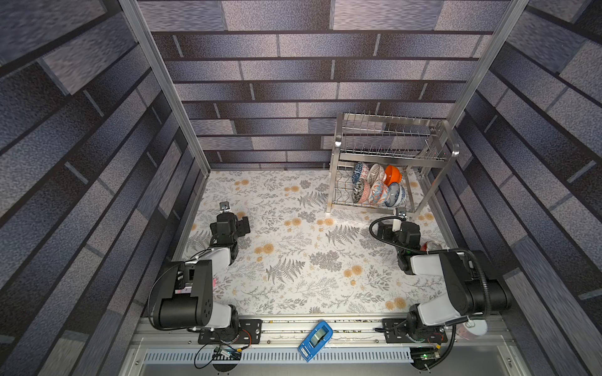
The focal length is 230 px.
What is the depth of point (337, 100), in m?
0.984
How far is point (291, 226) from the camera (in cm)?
101.8
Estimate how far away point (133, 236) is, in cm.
74.0
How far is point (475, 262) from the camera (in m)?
0.525
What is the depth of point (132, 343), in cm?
74.6
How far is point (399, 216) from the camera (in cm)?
82.7
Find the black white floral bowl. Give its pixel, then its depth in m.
(357, 187), 1.094 m
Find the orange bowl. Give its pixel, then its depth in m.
(393, 174), 1.061 m
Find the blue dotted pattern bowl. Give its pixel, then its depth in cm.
(358, 168), 116.1 cm
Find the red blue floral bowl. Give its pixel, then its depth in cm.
(379, 191), 107.6 cm
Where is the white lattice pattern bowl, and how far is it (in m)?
(373, 172), 1.158 m
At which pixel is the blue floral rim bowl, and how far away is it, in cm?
(395, 195), 106.3 cm
